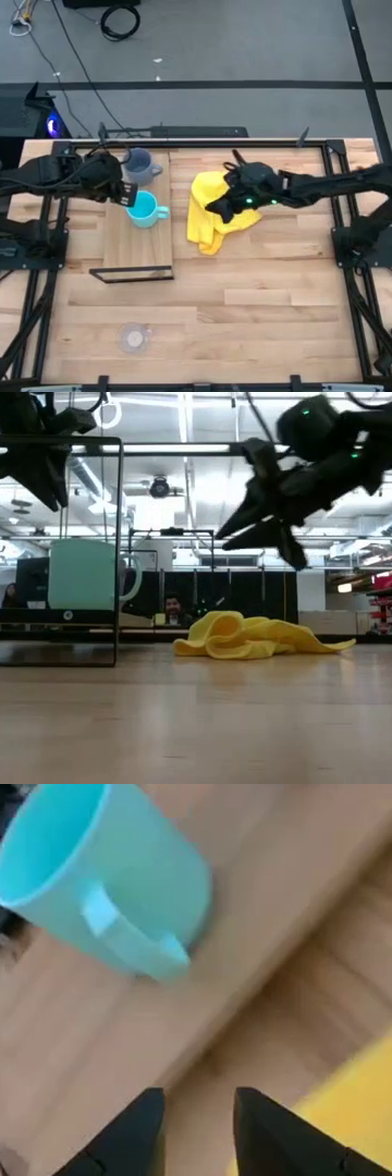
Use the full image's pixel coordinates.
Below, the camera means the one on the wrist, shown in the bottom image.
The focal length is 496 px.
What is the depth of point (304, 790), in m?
0.26
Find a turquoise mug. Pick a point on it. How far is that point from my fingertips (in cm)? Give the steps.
Where the fingertips would meet: pixel (212, 1106), depth ≈ 10.9 cm
Turquoise mug: pixel (95, 868), depth ≈ 20.8 cm
Forward = object depth − fingertip depth = 20.8 − 10.9 = 9.9 cm
Right of the fingertips ≈ -3.9 cm
Down from the fingertips ≈ -8.3 cm
Total distance = √(forward² + right² + down²) = √(9.9² + (-3.9)² + (-8.3)²) = 13.5 cm
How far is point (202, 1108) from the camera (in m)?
0.28
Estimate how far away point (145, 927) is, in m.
0.24
